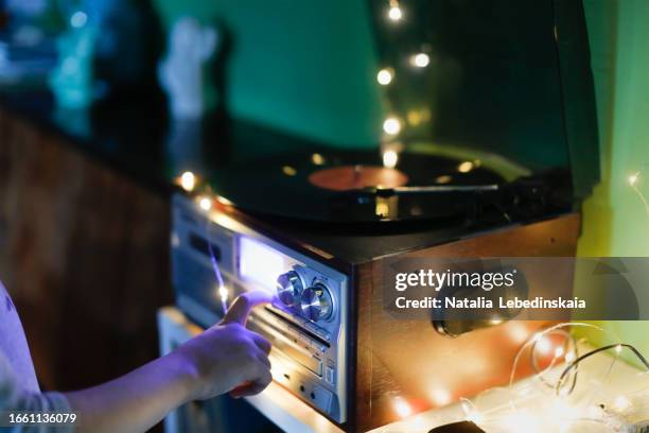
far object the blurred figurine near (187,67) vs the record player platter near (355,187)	blurred figurine
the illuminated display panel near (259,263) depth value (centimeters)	118.2
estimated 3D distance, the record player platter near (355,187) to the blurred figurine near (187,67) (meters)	0.669
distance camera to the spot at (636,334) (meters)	1.180
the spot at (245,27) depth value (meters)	1.836
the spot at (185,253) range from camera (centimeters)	132.8
